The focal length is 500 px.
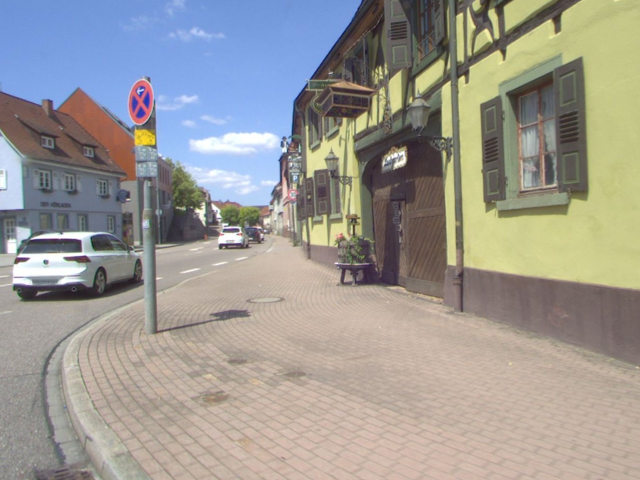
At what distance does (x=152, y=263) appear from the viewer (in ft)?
69.3

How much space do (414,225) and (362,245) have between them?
6.45 feet

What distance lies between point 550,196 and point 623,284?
1456 millimetres

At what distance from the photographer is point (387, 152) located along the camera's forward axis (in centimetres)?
1143

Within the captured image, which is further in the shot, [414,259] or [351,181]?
[351,181]

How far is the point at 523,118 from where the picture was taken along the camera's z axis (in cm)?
673

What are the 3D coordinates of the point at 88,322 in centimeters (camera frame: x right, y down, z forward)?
(-378, 130, 833)

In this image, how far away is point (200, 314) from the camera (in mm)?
8527

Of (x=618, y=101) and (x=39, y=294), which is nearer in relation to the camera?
(x=618, y=101)

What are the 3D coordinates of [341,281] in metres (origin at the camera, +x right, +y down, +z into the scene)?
(0.55, 1.02, 12.66)

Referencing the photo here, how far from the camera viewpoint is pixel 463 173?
7.88 meters

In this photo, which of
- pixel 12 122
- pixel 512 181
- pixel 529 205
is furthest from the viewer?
pixel 12 122

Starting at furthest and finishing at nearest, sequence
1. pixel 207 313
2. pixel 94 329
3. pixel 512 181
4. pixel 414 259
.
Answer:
pixel 414 259 → pixel 207 313 → pixel 94 329 → pixel 512 181

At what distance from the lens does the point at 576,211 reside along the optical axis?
5.55 meters

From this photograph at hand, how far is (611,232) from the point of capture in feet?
16.7

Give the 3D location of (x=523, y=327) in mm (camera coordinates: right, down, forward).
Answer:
(2655, 1100, 6496)

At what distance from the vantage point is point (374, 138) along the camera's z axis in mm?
11674

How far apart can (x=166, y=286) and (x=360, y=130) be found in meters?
6.33

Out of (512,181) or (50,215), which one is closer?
(512,181)

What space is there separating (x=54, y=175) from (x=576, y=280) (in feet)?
115

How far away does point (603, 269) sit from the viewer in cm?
521

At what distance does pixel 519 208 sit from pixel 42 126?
36218 mm

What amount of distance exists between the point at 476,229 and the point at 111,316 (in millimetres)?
6154
